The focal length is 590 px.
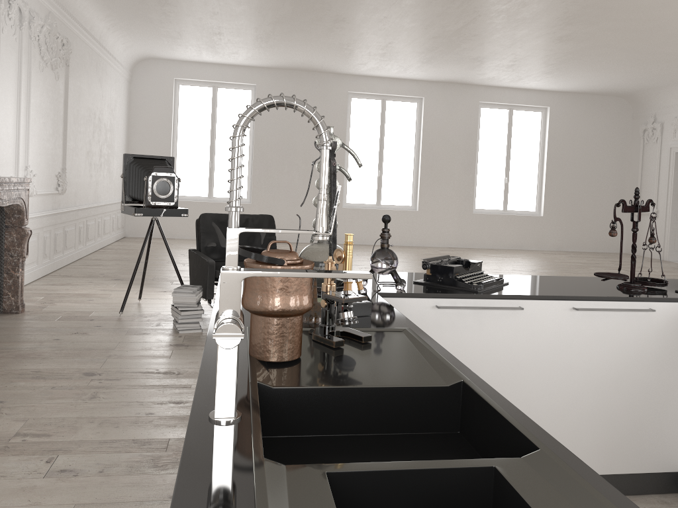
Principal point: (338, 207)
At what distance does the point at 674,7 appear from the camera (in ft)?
24.8

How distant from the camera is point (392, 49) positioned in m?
10.5

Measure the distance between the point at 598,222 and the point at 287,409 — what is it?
14.6 m

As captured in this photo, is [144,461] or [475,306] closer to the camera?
[475,306]

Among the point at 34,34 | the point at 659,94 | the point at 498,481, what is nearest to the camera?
the point at 498,481

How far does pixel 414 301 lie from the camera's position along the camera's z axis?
2382 mm

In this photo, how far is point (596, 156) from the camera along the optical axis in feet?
46.8

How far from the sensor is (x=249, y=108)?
1.02 meters

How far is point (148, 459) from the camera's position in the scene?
107 inches

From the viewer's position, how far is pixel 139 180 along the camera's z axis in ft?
18.4

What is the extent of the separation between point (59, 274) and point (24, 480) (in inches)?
216

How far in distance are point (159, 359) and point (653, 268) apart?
10.3m

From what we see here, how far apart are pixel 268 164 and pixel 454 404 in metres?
11.9

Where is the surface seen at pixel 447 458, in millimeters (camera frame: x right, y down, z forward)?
(219, 505, 1178)

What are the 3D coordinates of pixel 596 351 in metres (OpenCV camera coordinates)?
(1.11, 0.62, 2.53)

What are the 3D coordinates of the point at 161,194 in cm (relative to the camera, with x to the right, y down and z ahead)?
(-168, -12, 552)

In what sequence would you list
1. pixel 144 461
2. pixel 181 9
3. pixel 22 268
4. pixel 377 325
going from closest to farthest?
pixel 377 325
pixel 144 461
pixel 22 268
pixel 181 9

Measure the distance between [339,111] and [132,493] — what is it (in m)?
11.3

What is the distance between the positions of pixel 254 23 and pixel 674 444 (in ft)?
27.1

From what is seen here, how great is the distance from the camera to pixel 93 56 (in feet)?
30.5

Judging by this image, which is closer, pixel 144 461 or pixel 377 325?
pixel 377 325

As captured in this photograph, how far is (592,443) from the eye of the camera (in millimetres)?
2544

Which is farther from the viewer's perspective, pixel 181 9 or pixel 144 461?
pixel 181 9
